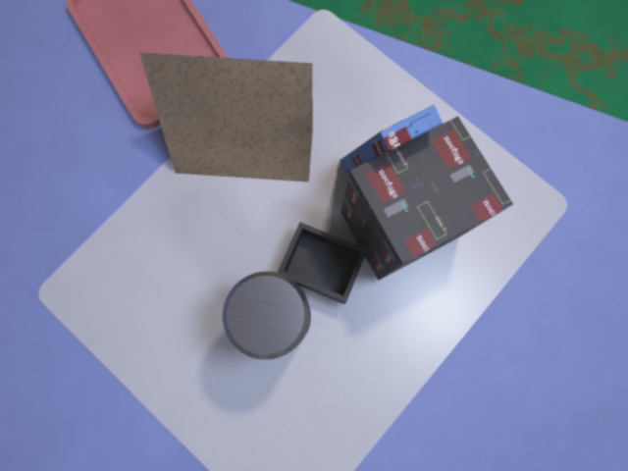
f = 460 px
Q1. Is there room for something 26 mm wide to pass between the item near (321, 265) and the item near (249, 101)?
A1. yes

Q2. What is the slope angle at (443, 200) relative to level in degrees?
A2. 0°

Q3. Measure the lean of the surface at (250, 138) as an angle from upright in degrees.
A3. 26°

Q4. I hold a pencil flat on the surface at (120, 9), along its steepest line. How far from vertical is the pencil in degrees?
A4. 90°

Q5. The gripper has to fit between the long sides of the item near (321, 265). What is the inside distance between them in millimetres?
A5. 45 mm

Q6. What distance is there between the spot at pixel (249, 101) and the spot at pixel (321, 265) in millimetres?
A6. 173 mm

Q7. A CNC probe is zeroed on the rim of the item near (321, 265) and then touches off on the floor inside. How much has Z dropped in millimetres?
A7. 32 mm

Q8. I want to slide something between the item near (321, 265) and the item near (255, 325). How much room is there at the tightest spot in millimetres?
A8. 4 mm

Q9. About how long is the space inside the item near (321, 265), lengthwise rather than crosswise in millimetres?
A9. 61 mm

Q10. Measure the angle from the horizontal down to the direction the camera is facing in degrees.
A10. 79°

